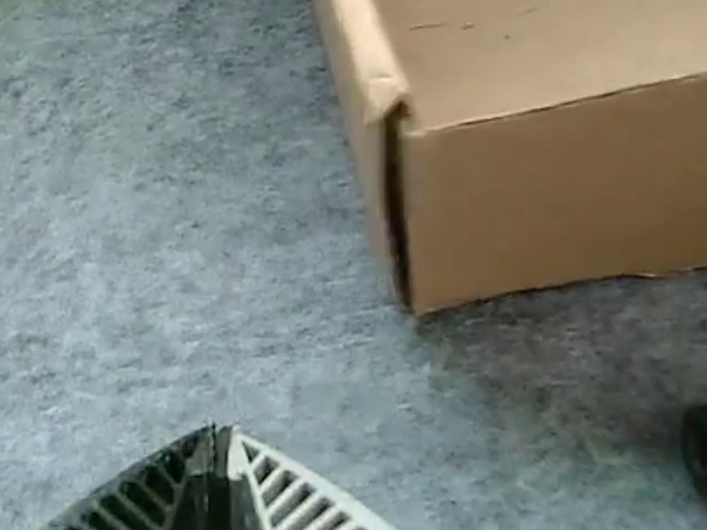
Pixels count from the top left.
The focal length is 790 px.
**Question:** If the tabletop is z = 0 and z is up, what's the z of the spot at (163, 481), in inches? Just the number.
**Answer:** 2

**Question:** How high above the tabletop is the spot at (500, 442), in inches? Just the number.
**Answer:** 0

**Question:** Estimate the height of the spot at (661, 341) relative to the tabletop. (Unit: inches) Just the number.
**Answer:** 0

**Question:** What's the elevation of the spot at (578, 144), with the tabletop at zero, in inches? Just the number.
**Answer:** 2

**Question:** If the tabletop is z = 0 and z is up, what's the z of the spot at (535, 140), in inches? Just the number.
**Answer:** 2

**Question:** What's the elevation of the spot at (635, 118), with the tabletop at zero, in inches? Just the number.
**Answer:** 2

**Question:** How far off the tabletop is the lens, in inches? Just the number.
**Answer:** 6

